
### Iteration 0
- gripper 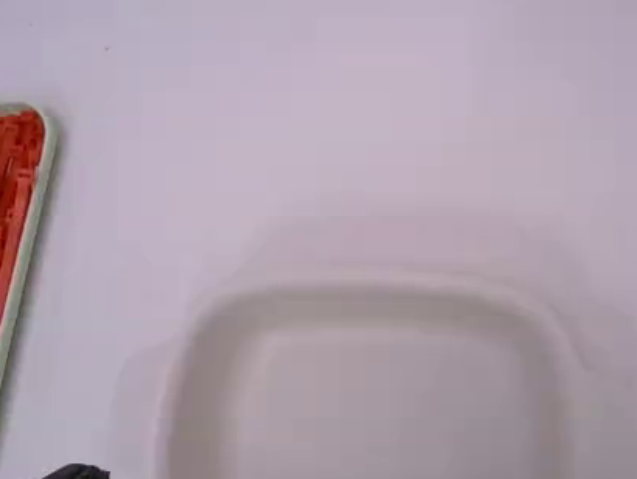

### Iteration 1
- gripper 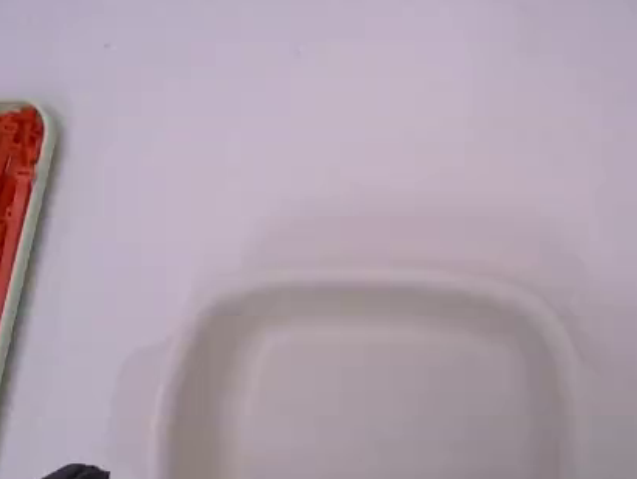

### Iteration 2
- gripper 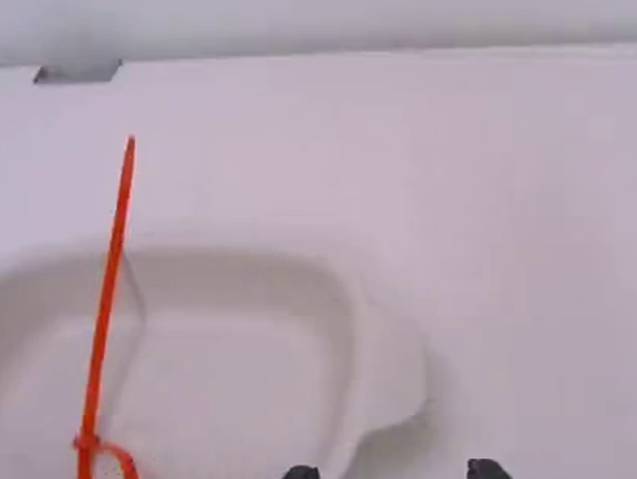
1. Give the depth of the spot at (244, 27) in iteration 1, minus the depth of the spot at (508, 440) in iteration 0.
14.0 centimetres
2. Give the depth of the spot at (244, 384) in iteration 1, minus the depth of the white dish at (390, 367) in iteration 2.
7.6 centimetres
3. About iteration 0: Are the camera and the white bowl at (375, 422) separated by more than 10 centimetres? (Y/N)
Y
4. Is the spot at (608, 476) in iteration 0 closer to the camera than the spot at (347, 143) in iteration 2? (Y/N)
Y
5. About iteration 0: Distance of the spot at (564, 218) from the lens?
31.2 centimetres
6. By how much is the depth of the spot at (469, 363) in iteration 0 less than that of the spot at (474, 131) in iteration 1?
5.0 centimetres
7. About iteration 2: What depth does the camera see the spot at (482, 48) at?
50.5 centimetres
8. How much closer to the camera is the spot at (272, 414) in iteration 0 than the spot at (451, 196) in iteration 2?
5.8 centimetres
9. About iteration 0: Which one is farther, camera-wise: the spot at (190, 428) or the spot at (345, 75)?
The spot at (345, 75)
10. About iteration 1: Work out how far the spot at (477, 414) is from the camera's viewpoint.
28.4 centimetres
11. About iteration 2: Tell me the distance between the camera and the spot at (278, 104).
46.9 centimetres
